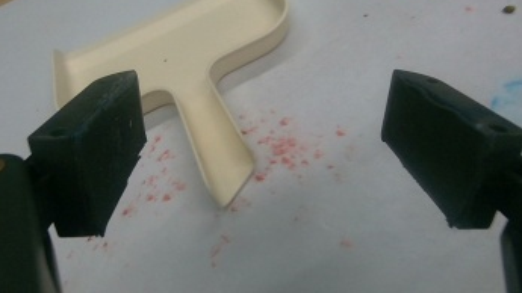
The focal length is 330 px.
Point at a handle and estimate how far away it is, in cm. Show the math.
Position in the image: (223, 153)
Opposite edges: (194, 151), (236, 130)
Span in the image = sqrt((236 - 194)^2 + (151 - 130)^2) = 47 px
Actual span: about 2.8 cm
Depth = focal length * actual span / span in the image = 330 * 2.8 / 47 = 19.7 cm
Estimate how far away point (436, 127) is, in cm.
8.0
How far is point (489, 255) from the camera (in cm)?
13.6
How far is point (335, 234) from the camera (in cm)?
15.3
